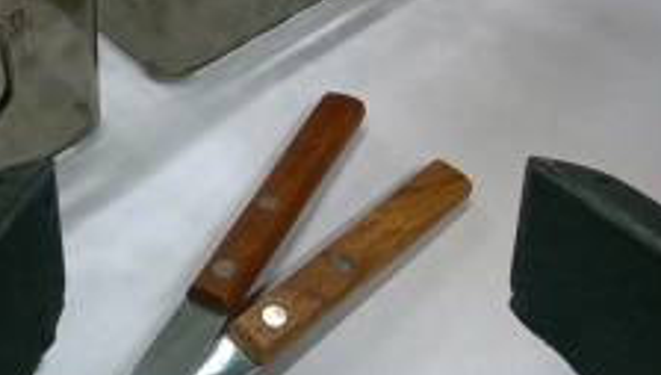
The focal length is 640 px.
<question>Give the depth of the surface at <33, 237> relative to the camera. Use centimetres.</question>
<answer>About 8.2 centimetres.</answer>
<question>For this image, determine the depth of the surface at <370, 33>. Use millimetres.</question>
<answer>About 275 millimetres.</answer>
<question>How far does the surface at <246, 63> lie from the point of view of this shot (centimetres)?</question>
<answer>About 24.5 centimetres.</answer>
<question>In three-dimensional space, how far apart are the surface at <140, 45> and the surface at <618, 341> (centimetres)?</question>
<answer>About 18.5 centimetres.</answer>
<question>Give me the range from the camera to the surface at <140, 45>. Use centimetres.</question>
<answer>About 22.2 centimetres.</answer>
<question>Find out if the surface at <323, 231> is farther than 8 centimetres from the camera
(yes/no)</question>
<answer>Yes.</answer>
